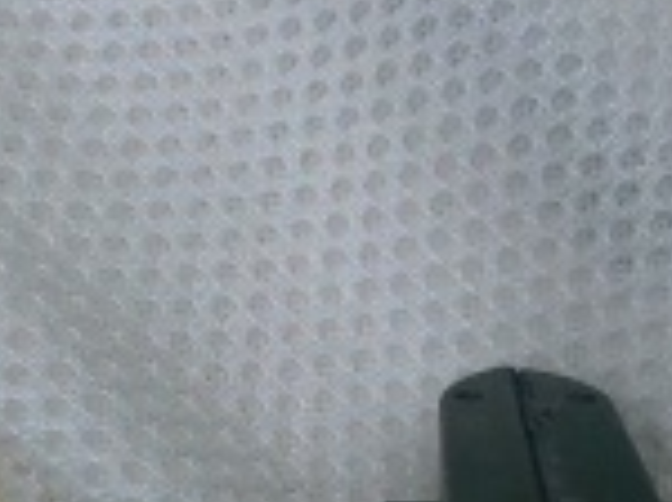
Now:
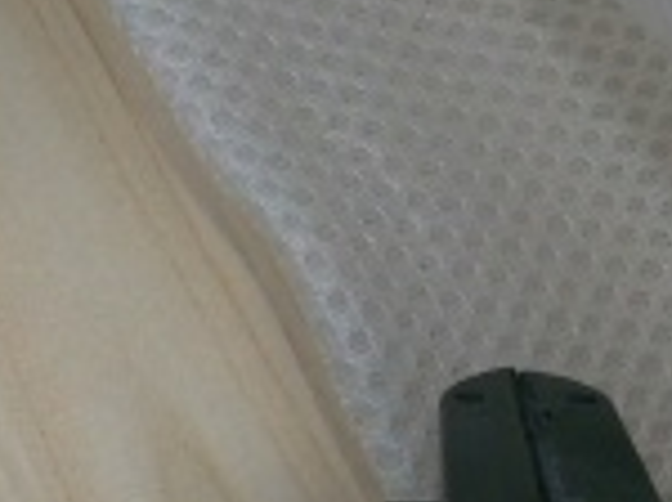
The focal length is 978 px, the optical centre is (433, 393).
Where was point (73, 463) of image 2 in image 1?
out of view
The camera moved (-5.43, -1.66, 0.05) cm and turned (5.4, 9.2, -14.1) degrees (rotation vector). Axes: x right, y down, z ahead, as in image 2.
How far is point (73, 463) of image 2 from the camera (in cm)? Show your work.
Match in image 1: out of view, so can't triangulate
Depth by eye ≈ 11.2 cm
